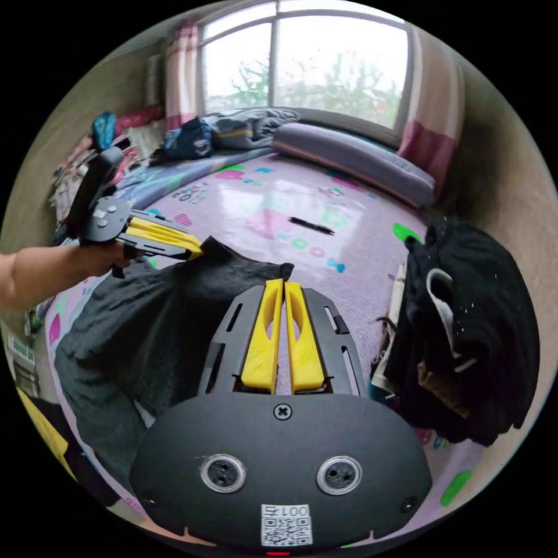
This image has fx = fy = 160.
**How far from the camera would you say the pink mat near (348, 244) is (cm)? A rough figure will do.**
About 50 cm.

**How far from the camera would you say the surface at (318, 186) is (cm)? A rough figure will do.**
About 72 cm.

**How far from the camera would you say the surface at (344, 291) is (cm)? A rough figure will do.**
About 40 cm.

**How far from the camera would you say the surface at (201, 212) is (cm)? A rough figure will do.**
About 55 cm.

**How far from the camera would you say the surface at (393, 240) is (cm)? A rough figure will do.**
About 55 cm.

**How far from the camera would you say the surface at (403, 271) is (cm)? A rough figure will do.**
About 34 cm.

